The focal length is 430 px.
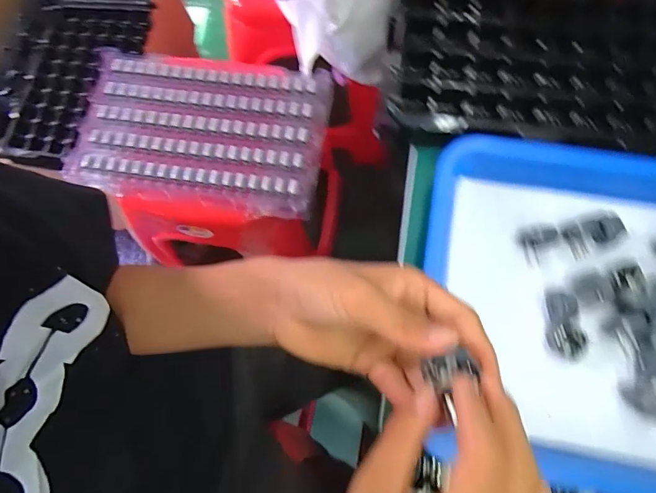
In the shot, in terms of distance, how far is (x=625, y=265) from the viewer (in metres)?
0.36

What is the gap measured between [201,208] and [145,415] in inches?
13.14

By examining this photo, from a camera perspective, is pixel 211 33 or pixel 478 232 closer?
pixel 478 232

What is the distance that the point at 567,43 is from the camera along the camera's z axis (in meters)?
0.41

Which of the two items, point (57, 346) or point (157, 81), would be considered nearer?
point (57, 346)

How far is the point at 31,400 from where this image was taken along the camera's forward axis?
0.991 feet

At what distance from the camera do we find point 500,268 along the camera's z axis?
389mm

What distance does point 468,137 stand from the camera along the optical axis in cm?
37.8

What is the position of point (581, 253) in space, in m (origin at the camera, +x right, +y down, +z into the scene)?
(0.215, 0.006, 0.367)

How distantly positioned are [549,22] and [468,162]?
0.548 ft

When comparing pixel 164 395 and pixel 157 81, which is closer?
pixel 164 395

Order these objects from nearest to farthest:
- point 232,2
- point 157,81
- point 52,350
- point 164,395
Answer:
point 52,350
point 164,395
point 157,81
point 232,2

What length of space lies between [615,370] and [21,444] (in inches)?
17.54

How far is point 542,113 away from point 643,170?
3.87 inches

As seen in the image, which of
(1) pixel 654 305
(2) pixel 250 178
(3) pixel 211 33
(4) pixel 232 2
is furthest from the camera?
(3) pixel 211 33

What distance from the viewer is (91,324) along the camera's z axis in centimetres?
32.7

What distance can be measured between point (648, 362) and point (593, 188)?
0.16 m

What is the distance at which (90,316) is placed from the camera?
0.32m

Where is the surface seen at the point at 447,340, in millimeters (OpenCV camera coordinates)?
(60, 47, 218)

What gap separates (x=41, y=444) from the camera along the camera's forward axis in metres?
0.31

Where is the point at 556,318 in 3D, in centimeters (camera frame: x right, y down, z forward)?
(18.4, 5.8, 34.8)

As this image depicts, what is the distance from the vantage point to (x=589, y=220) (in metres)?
0.37

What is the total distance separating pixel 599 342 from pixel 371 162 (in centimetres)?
77.8
